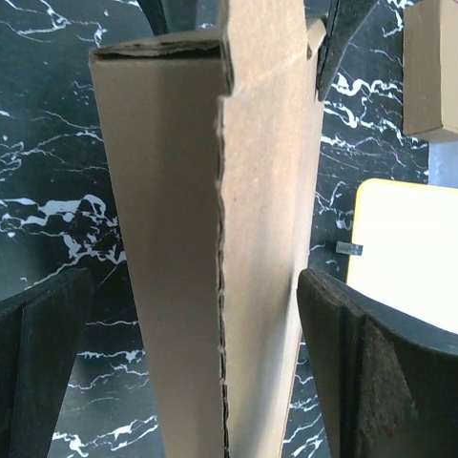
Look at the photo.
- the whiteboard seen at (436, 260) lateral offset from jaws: 27.2 cm to the right.
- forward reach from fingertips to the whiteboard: 16.4 cm.
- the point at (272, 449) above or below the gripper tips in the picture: Below.
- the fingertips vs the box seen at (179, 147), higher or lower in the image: Lower.
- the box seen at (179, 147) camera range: 10.1 cm.
